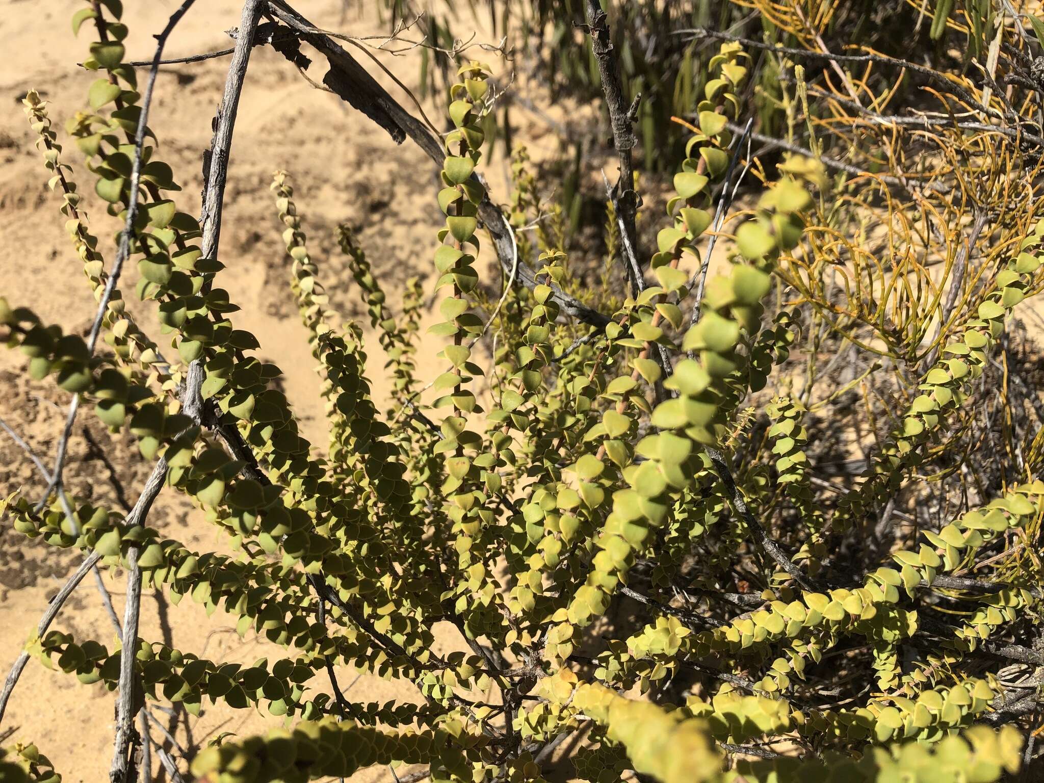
**Question:** Depth of the grey weathered stick at x=956, y=285 from the viewer?
A: 16.5cm
B: 105.1cm
C: 56.6cm
D: 30.5cm
**Answer:** C

